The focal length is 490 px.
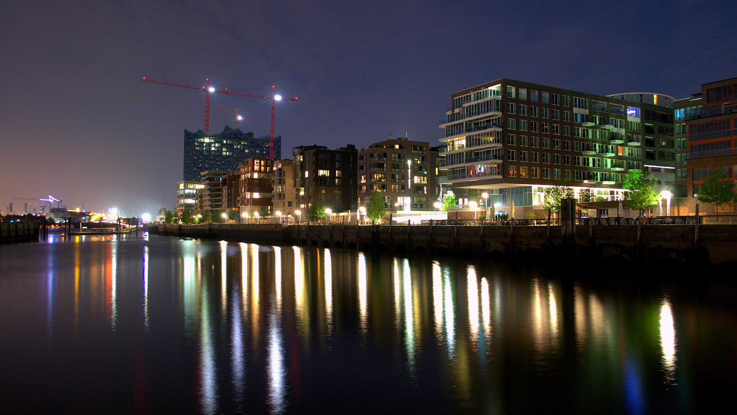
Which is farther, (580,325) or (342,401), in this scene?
(580,325)

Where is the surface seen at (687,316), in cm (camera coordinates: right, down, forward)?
(1737, 595, 2650)

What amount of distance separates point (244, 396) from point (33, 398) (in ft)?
21.2

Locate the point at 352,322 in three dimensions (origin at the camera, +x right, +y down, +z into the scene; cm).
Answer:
(-85, 605, 2552)

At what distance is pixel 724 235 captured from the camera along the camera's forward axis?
37.0m

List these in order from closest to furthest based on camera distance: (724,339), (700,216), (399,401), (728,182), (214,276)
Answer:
(399,401) < (724,339) < (700,216) < (214,276) < (728,182)

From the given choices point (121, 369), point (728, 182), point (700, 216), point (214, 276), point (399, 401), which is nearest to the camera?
point (399, 401)

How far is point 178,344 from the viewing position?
2130 centimetres

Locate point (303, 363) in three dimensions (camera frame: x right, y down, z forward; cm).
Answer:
(-246, 587, 1836)

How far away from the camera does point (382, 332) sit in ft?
75.9

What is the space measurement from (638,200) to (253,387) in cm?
7816

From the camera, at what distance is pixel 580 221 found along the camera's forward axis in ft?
174

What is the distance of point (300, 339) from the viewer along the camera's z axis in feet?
72.3

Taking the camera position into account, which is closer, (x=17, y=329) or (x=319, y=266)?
(x=17, y=329)

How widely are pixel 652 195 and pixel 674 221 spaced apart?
41.5m

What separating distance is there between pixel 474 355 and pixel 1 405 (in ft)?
51.7

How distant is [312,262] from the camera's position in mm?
63344

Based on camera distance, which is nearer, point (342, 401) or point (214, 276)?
point (342, 401)

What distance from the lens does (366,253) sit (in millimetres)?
76500

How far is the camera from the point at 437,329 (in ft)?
78.2

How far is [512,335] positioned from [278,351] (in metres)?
10.8

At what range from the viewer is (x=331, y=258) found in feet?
225

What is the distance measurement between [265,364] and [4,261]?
62523mm
